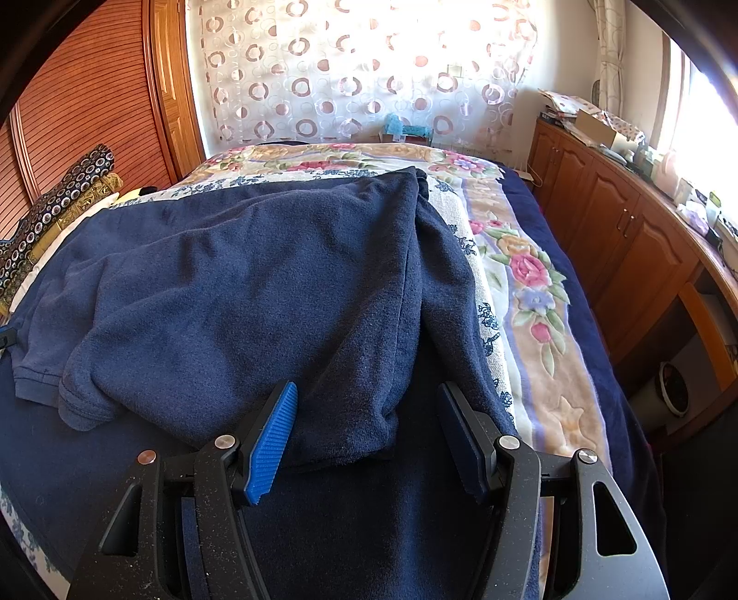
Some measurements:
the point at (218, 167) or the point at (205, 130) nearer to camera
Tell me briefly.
Closer: the point at (218, 167)

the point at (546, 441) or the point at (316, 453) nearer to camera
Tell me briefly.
Closer: the point at (316, 453)

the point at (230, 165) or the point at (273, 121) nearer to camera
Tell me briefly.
Closer: the point at (230, 165)

